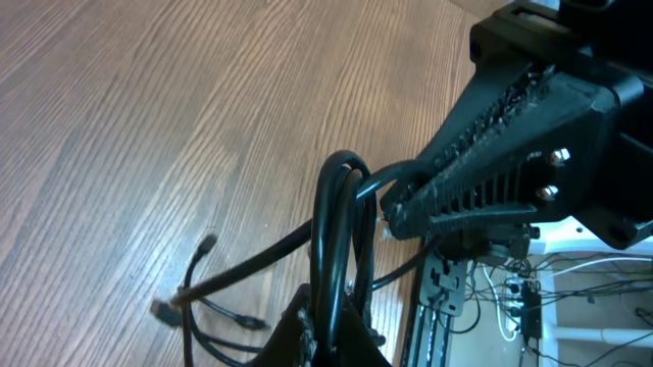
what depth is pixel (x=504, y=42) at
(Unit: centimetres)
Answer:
Around 13.3 cm.
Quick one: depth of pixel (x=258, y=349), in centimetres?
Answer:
That's 38.7 cm.
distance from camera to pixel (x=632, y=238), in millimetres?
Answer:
Pixel (x=632, y=238) sits about 122 mm away.
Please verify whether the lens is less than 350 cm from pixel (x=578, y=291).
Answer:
Yes
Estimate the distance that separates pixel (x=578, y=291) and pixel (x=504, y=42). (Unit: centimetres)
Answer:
Roughly 184.1 cm in a straight line.
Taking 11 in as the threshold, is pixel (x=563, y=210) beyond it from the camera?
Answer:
No
